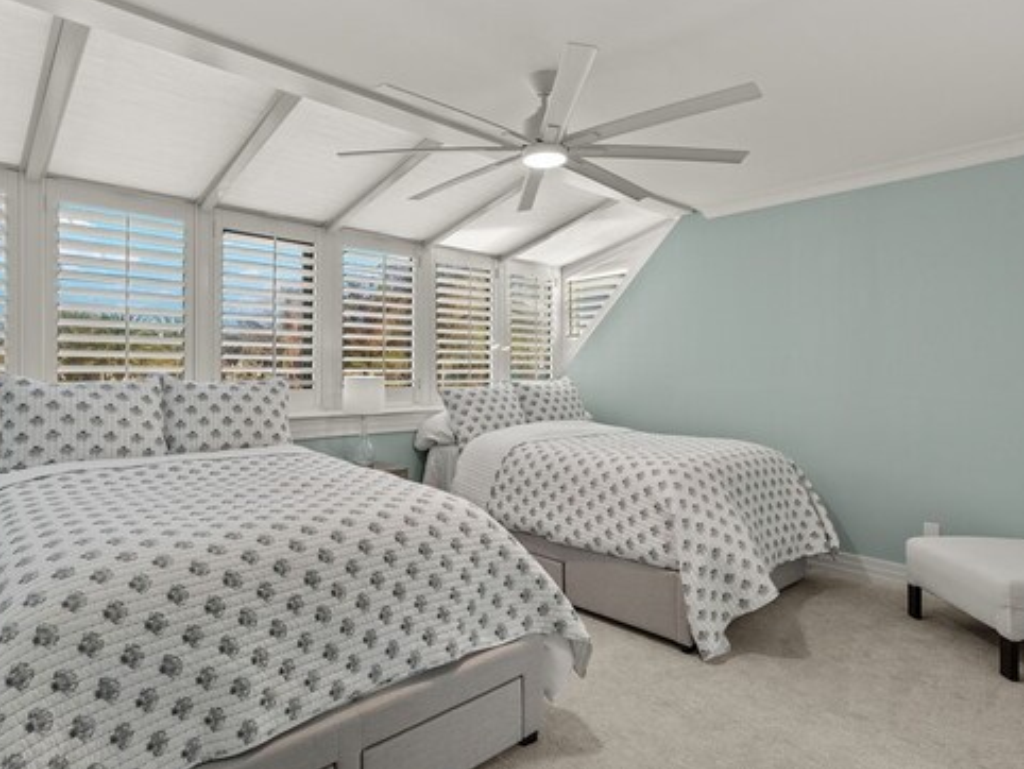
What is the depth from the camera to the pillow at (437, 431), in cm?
410.2
